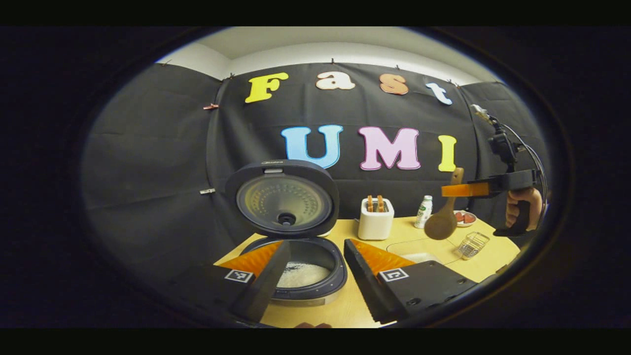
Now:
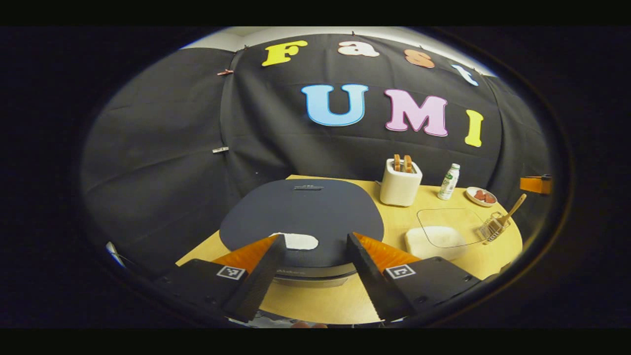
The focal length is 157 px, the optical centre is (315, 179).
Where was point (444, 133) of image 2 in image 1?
[417, 165]
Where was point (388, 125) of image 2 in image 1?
[363, 165]
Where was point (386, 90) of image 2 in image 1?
[360, 129]
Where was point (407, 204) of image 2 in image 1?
[383, 238]
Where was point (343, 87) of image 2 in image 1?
[319, 128]
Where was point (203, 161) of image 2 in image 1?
[192, 201]
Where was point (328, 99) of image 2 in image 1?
[305, 143]
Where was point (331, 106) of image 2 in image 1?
[309, 150]
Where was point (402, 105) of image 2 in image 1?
[375, 143]
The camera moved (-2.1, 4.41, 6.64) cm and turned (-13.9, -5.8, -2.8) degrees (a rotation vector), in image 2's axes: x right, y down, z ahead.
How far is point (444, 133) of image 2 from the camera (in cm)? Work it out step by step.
Match in image 1: (417, 165)
Lens distortion: too large to triangulate
Depth ≈ 58.6 cm
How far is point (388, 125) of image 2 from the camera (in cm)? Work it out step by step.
Match in image 1: (363, 165)
Lens distortion: too large to triangulate
Depth ≈ 69.2 cm
